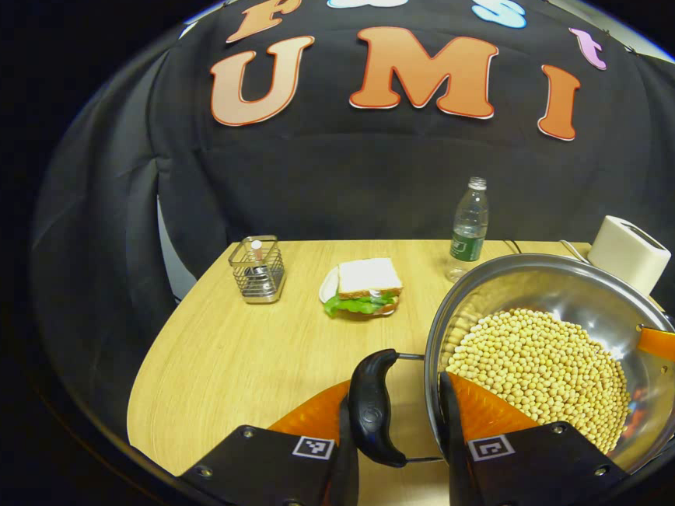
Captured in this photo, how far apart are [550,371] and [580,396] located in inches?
1.89

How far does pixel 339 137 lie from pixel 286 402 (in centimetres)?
61.5

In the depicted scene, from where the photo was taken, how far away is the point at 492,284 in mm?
189

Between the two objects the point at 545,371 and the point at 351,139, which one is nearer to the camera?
the point at 545,371

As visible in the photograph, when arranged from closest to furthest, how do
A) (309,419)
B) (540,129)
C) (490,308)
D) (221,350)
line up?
(309,419)
(490,308)
(221,350)
(540,129)

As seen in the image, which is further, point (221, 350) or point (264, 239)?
point (264, 239)

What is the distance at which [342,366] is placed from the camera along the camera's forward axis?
1.032 feet

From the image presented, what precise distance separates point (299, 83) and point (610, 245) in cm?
87.9

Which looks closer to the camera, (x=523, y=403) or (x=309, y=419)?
(x=309, y=419)

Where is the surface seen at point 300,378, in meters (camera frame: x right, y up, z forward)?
(-0.061, -0.190, 0.300)

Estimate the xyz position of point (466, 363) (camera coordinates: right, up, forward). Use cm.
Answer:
(10.3, -10.7, 16.9)

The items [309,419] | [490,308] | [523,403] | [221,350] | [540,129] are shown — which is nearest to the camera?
[309,419]

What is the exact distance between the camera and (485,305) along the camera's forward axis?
20.0cm

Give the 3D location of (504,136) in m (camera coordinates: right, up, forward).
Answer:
(0.403, 0.357, 0.469)

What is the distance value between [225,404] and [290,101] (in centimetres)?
69.3

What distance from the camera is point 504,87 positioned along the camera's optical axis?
381 millimetres

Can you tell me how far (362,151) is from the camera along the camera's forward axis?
572 mm

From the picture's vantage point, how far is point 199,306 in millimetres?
436

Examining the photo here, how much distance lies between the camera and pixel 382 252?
57.7 cm

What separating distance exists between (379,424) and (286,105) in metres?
0.68

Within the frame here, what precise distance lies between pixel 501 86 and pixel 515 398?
2.332ft

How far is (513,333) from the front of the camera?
0.19 meters

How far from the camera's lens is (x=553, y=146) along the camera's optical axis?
43.8 centimetres
